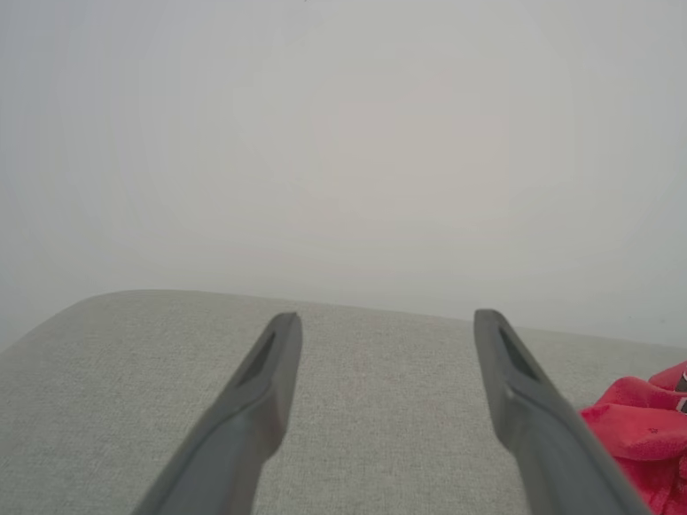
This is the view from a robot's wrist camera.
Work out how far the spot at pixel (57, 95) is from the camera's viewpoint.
About 564 millimeters.
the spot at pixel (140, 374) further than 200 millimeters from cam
Yes.
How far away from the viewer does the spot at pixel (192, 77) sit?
About 557 millimeters.
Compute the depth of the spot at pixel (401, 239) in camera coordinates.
About 643 millimeters.
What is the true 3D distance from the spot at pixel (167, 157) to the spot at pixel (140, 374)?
About 320 millimeters.
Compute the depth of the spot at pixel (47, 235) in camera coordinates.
About 634 millimeters.
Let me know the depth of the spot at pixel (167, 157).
About 594 millimeters.
